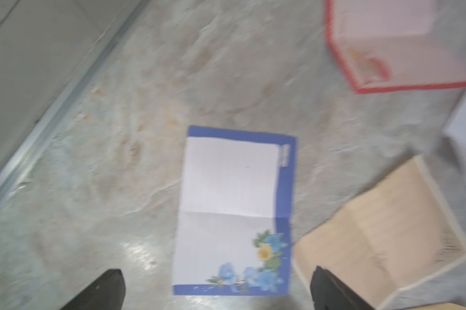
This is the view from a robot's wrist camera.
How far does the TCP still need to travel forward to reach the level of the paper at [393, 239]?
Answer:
approximately 4.4 inches
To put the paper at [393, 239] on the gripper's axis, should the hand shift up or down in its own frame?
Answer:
down
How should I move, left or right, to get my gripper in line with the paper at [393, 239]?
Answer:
right
